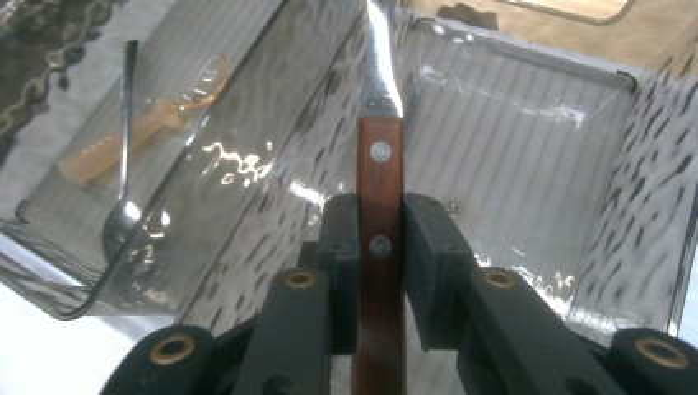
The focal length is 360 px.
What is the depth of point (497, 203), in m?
0.206
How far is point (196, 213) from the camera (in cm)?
17.8
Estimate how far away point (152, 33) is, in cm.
27.9
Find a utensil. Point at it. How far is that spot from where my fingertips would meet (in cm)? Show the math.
Where the fingertips would meet: pixel (376, 224), depth ≈ 11.2 cm
Utensil: pixel (379, 356), depth ≈ 8.7 cm
Ahead = object depth − fingertip depth = 8.7 − 11.2 = -2.5 cm
Right of the fingertips ≈ -0.1 cm
Down from the fingertips ≈ 3.0 cm
Total distance = √(ahead² + right² + down²) = √((-2.5)² + (-0.1)² + 3.0²) = 3.9 cm
